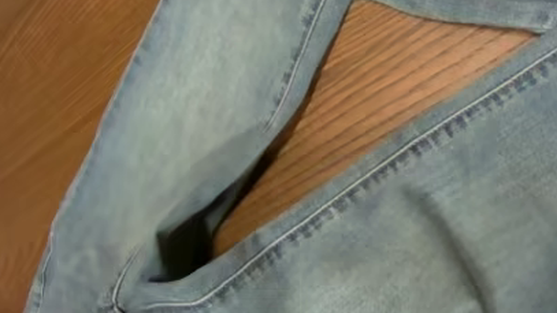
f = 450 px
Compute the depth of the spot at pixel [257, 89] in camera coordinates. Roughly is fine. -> about 377 mm
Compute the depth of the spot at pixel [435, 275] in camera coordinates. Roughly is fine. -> about 298 mm
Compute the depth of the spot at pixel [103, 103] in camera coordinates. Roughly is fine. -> about 483 mm
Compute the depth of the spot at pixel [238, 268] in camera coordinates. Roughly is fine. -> about 371 mm
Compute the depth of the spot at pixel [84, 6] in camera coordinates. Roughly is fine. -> about 498 mm
